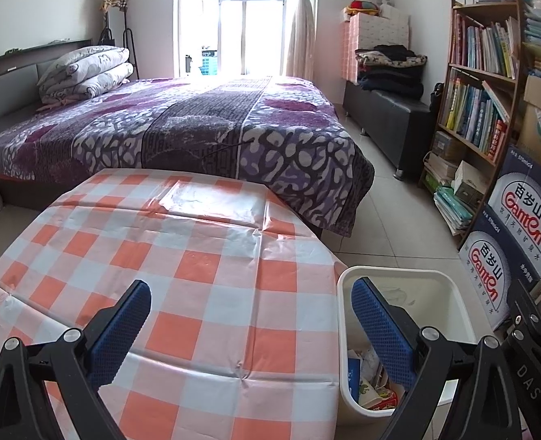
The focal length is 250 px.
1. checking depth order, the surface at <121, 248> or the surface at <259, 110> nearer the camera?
surface at <121, 248>
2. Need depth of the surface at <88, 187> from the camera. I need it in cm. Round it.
48
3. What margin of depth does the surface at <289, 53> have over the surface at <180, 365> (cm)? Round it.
177
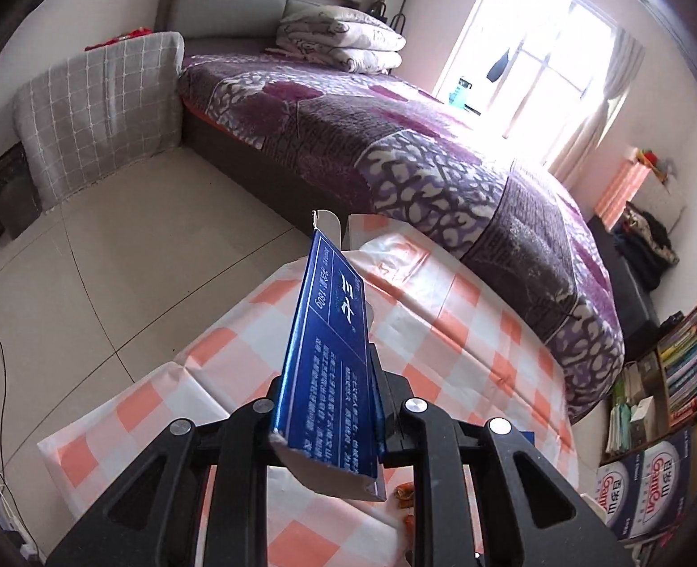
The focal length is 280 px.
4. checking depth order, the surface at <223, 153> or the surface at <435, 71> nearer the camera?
surface at <223, 153>
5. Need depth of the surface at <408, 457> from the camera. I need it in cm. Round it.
6
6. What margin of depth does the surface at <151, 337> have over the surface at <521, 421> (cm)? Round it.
16
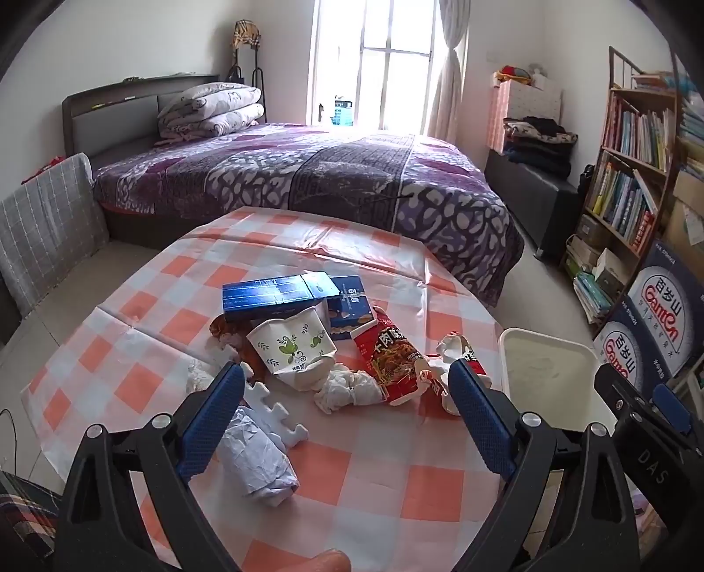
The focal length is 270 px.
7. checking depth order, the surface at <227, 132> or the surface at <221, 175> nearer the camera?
surface at <221, 175>
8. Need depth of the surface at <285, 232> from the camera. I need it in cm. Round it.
52
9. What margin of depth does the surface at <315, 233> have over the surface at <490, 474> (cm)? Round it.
33
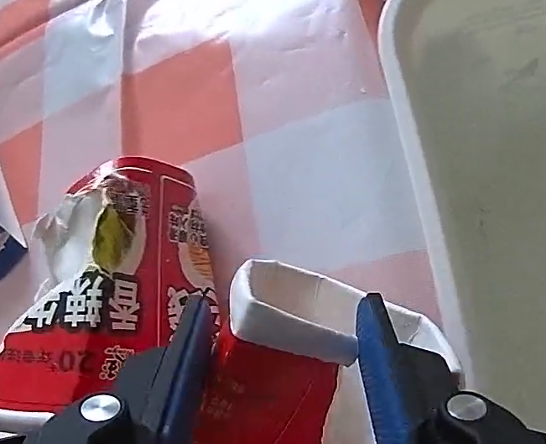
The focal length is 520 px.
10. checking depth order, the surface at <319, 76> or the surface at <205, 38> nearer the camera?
surface at <319, 76>
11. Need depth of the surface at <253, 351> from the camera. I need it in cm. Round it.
11
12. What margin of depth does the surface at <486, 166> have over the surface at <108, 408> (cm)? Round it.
26
